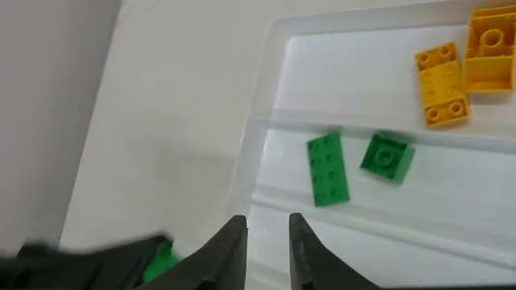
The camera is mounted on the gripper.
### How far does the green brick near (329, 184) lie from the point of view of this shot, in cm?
33.9 centimetres

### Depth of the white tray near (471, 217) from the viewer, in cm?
28.0 centimetres

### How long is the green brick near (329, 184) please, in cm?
6.1 centimetres

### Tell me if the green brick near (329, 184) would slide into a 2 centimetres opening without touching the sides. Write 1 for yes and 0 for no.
0

